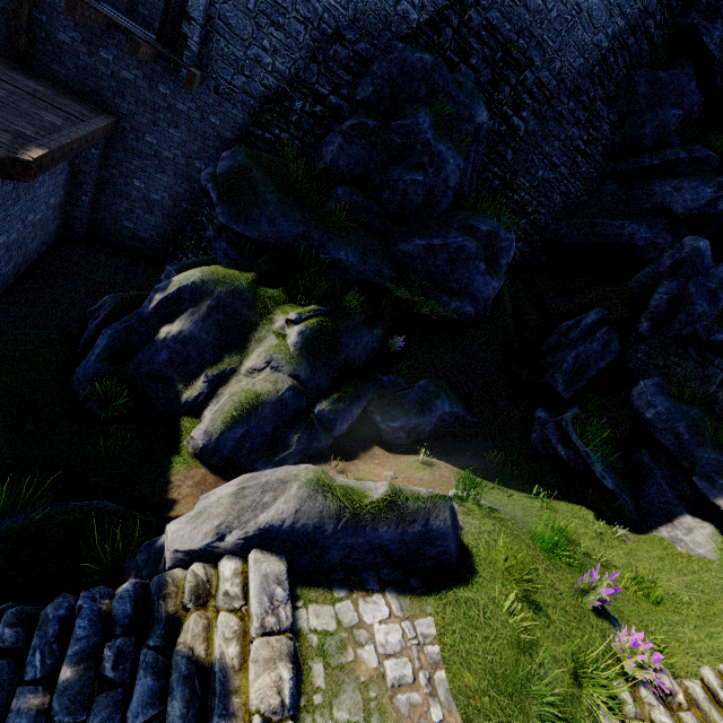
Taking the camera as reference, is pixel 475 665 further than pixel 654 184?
No

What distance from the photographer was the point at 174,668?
3309mm

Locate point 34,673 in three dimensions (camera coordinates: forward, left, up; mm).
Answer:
(3264, 2953, -2820)

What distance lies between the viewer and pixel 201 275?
311 inches

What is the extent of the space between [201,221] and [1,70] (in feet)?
18.0

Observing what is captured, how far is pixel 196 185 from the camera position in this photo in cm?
1277

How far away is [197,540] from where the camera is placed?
13.1 ft

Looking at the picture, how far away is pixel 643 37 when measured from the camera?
14.0 metres

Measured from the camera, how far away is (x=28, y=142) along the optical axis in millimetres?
6418

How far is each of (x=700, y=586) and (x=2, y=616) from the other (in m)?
10.1

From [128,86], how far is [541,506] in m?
16.3

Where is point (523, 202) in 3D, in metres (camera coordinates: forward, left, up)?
(15.92, -7.14, 6.99)

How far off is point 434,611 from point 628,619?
12.6ft

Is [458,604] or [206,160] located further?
[206,160]

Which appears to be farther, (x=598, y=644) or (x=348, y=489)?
(x=598, y=644)

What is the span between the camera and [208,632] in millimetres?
3592

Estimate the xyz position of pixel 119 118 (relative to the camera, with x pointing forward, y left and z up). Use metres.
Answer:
(10.98, 7.36, 7.39)

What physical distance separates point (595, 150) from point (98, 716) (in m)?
21.6

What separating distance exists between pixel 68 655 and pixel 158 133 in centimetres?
1356

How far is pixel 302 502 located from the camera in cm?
417

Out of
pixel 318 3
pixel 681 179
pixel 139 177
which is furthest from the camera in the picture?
pixel 681 179

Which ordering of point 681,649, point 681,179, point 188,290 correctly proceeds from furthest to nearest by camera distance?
1. point 681,179
2. point 188,290
3. point 681,649

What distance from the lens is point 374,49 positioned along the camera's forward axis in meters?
11.5
